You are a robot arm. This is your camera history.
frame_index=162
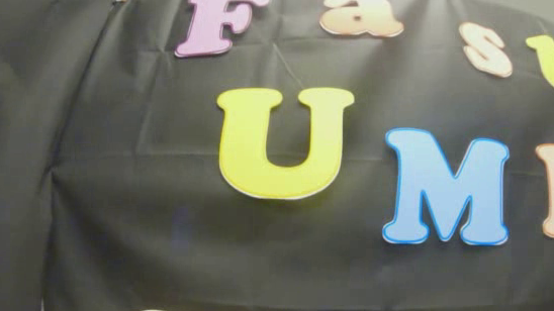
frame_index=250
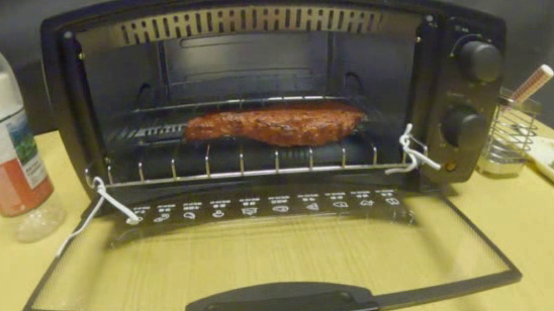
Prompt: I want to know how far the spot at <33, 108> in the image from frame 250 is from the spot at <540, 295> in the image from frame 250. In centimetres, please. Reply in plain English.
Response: Taking depth into account, the spot at <33, 108> in the image from frame 250 and the spot at <540, 295> in the image from frame 250 are 79.9 cm apart.

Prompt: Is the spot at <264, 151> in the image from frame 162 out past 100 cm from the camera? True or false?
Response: false

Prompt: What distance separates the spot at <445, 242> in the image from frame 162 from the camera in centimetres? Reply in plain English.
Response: The distance between the lens and the spot at <445, 242> in the image from frame 162 is 70.2 cm.

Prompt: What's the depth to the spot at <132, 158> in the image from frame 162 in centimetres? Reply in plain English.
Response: The spot at <132, 158> in the image from frame 162 has a depth from the camera of 85.3 cm.

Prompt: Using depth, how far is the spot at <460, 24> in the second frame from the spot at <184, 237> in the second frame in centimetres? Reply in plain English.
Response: Between the spot at <460, 24> in the second frame and the spot at <184, 237> in the second frame, the distance is 28.8 cm.

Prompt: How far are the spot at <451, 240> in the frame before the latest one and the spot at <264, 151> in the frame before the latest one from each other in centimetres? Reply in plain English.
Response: As the crow flies, the spot at <451, 240> in the frame before the latest one to the spot at <264, 151> in the frame before the latest one is 54.1 cm.

